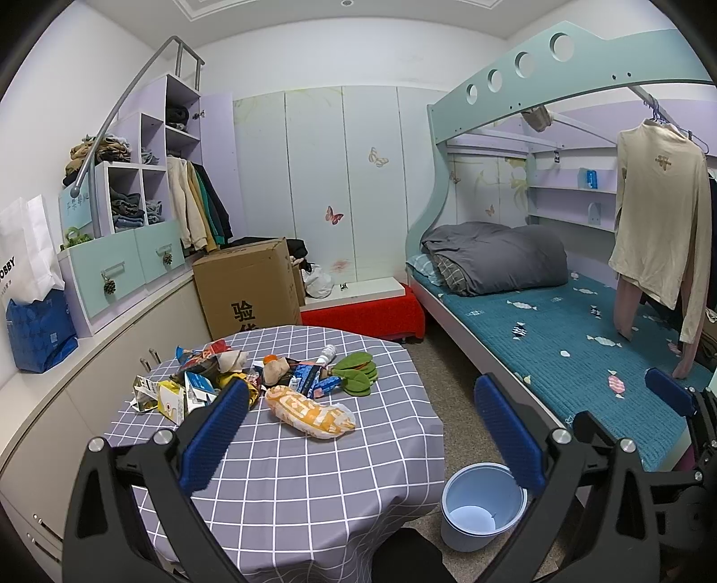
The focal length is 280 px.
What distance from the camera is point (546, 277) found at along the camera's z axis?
1.38m

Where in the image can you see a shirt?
(654, 224)

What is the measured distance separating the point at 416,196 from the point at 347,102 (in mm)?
850

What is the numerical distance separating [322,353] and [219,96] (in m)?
1.96

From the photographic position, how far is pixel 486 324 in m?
1.12

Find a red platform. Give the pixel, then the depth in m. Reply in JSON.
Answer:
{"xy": [363, 314], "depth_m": 1.715}

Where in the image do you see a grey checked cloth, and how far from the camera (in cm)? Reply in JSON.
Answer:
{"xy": [291, 485], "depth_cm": 25.9}

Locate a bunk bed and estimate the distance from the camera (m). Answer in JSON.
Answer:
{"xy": [560, 332], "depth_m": 0.950}

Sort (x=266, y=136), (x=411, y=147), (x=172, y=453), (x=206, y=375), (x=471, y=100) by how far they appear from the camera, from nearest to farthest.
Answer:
(x=172, y=453) < (x=206, y=375) < (x=471, y=100) < (x=266, y=136) < (x=411, y=147)

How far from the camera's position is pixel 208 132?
4.635ft

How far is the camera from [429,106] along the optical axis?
1.58 m

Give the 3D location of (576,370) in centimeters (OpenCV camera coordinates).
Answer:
(73.5, 24.1, 70.6)

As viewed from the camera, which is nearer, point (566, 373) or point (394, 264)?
point (566, 373)

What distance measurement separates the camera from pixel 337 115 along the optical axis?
1.59m

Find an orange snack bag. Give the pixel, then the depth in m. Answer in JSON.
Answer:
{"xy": [309, 413], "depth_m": 0.329}

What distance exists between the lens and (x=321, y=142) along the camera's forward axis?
165.0cm

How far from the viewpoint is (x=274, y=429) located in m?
0.35

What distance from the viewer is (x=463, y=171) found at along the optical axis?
1822 millimetres

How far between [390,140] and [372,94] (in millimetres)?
385

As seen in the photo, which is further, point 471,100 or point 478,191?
point 478,191

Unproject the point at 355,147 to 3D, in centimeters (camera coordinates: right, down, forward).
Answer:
(-4.1, -104.7, 169.1)

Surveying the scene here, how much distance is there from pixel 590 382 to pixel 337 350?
0.81 m

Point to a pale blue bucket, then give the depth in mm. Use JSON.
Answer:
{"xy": [482, 511], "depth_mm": 676}
